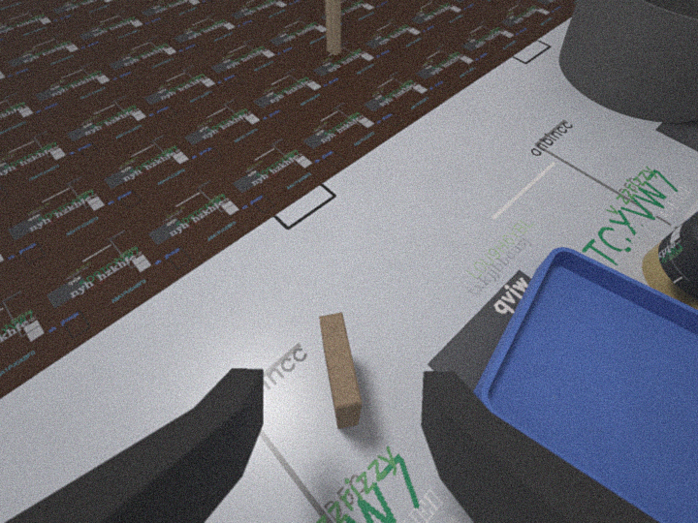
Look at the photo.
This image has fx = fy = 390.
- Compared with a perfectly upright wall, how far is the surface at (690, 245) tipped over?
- 0 degrees
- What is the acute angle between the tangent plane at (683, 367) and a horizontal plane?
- 0 degrees
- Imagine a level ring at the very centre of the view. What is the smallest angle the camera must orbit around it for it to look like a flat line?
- 59 degrees
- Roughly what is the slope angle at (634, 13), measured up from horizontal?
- 89 degrees
